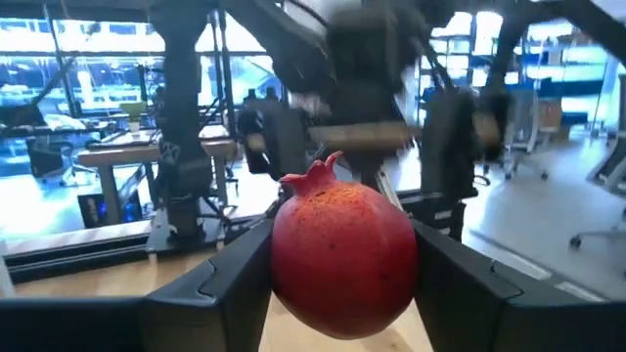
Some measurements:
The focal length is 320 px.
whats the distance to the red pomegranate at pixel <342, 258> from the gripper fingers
Approximately 28 millimeters.
